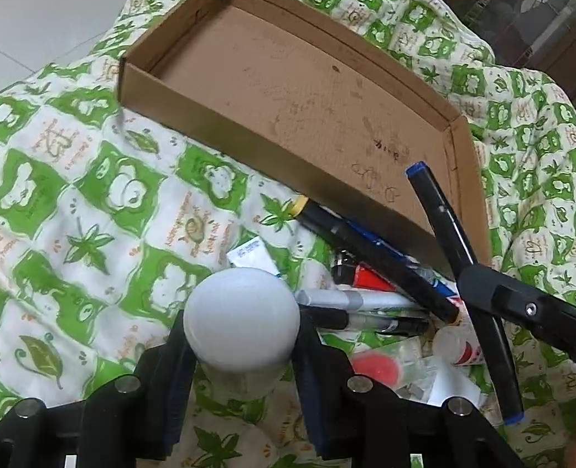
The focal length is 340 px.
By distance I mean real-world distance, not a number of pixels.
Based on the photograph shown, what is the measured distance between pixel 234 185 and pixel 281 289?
4.36 inches

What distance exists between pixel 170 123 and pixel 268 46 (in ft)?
0.484

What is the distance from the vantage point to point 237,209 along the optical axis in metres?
0.188

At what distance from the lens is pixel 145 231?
15.4 centimetres

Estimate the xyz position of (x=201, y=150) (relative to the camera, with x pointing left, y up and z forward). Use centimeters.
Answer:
(5.1, 5.0, 19.5)

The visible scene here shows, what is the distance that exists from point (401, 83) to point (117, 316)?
34.4 cm

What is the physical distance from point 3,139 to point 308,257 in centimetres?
18.9

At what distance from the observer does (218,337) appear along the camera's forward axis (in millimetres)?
87

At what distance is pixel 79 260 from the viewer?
0.427 ft

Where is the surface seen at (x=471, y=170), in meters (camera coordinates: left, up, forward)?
(-0.184, 0.061, 0.300)

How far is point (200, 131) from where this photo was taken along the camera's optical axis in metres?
0.186

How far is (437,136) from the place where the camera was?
0.355 m

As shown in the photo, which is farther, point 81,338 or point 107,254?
point 107,254

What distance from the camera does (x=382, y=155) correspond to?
0.914 feet

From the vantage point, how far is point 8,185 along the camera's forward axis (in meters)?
0.123

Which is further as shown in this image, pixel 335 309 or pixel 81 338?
pixel 335 309

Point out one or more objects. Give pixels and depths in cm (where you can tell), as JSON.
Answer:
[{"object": "empty shallow cardboard box", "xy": [260, 145], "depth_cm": 18.3}, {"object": "red-lidded clear case", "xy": [379, 367]}, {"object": "white round-capped bottle", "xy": [242, 325], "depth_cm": 9.0}, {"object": "quilt", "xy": [37, 256], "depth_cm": 11.6}, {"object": "red lighter", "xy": [362, 278], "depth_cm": 21.3}]

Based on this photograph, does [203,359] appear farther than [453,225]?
No
